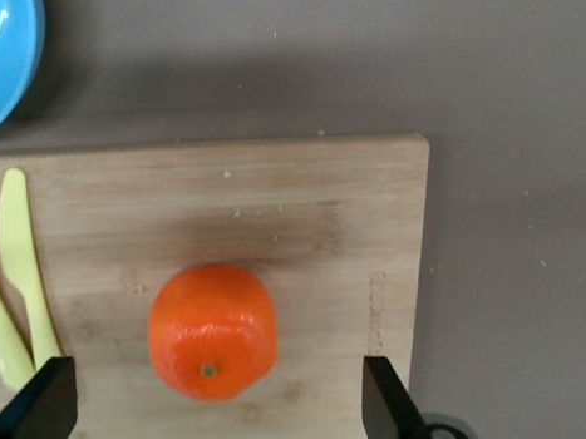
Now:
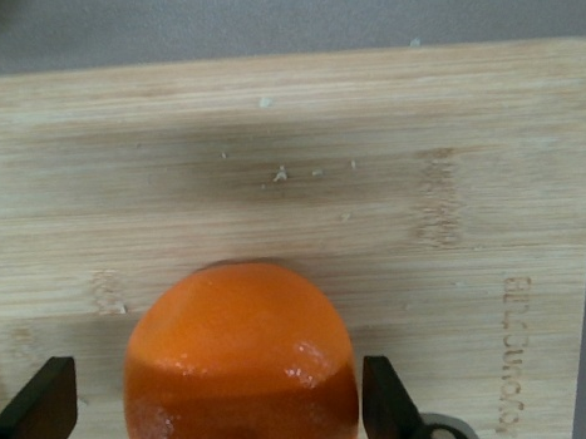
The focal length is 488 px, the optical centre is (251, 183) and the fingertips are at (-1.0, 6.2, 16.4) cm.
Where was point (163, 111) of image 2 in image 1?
[166, 177]
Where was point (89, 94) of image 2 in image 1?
[121, 166]
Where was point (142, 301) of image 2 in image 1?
[153, 284]
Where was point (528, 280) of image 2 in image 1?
[384, 274]
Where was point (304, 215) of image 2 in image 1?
[251, 236]
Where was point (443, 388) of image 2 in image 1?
[334, 334]
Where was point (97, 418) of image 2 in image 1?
[124, 352]
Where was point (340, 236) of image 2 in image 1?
[272, 248]
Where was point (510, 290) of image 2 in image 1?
[373, 279]
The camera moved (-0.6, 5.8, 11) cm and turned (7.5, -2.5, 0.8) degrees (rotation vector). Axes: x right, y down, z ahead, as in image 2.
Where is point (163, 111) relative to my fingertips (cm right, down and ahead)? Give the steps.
In image 1: (166, 177)
Lens distortion: small
Corrected for the turn = (166, 177) rotated by (-7.5, 2.5, -0.8) degrees = (188, 242)
Disparity in y = 242 - 111 = 131 px
Pixels from centre = 242 - 183 = 59 px
Depth = (focal length * move down - pixels from centre * move ahead) / disparity = (488 * 5.8 - 59 * 11) / 131 = (2830.4 - 649) / 131 = 2181.4 / 131 = 16.7 cm
Right of the camera = (x - centre x) * depth / focal length = (163 - 251) * 16.7 / 488 = -3.0 cm
Down from the camera = (y - centre y) * depth / focal length = (111 - 183) * 16.7 / 488 = -2.5 cm
From the fingertips = (right, down, depth) - fingertips = (-3.0, -2.5, 16.7) - (-1.0, 6.2, 16.4) = (-2.0, -8.7, 0.3) cm
Would the fingertips close on that exact spot? no
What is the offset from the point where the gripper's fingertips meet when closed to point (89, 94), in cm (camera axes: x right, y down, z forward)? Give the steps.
In image 1: (121, 166)
Lens distortion: small
Corrected for the turn = (121, 166) rotated by (-7.5, 2.5, -0.8) degrees = (143, 232)
Disparity in y = 232 - 94 = 138 px
Pixels from centre = 232 - 183 = 49 px
Depth = (focal length * move down - pixels from centre * move ahead) / disparity = (488 * 5.8 - 49 * 11) / 138 = (2830.4 - 539) / 138 = 2291.4 / 138 = 16.6 cm
Right of the camera = (x - centre x) * depth / focal length = (89 - 251) * 16.6 / 488 = -5.5 cm
Down from the camera = (y - centre y) * depth / focal length = (94 - 183) * 16.6 / 488 = -3.0 cm
From the fingertips = (right, down, depth) - fingertips = (-5.5, -3.0, 16.6) - (-1.0, 6.2, 16.4) = (-4.5, -9.2, 0.2) cm
Would the fingertips close on that exact spot? no
